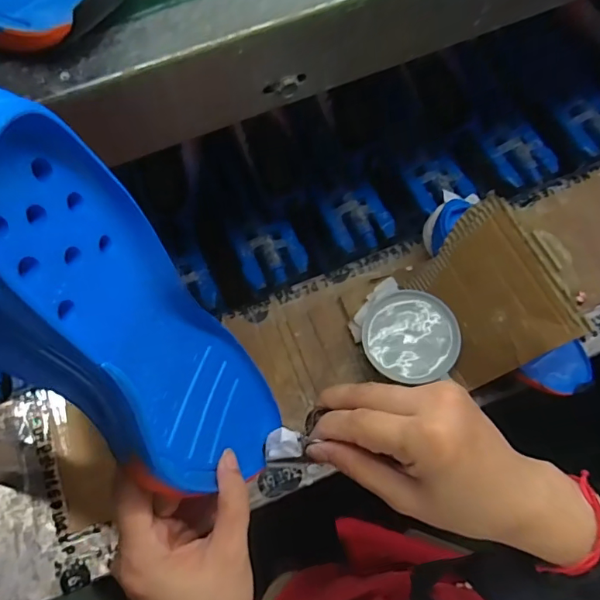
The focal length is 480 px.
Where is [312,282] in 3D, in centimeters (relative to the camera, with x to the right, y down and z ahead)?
(1.7, -2.3, 64.0)

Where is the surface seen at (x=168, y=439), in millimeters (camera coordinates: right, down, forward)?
(-68, 72, 247)

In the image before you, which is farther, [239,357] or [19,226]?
[239,357]

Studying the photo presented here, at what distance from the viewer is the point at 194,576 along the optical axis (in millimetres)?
246

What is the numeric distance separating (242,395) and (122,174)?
401 millimetres

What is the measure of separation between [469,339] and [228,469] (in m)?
0.370

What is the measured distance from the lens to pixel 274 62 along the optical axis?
1.103ft

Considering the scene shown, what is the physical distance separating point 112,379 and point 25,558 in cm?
51.7

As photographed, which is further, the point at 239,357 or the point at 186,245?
the point at 186,245

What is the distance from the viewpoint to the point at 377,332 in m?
0.556

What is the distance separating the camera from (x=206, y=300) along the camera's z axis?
67.6cm

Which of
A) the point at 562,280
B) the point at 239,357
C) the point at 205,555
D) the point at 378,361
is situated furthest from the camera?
the point at 378,361

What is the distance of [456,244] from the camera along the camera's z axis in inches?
21.81

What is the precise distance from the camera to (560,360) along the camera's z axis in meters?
0.547

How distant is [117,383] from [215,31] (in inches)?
9.05

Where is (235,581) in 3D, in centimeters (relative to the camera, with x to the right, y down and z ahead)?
(-3.5, 15.3, 26.0)

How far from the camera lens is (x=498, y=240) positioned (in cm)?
51.4

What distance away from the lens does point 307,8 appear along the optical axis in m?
0.305

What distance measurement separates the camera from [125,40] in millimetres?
294

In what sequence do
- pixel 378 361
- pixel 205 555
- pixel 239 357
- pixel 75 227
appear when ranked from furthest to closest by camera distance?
pixel 378 361, pixel 239 357, pixel 205 555, pixel 75 227

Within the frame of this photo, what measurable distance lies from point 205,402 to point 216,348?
0.107ft

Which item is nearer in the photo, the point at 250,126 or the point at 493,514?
the point at 493,514

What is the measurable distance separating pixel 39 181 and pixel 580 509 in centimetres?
30.4
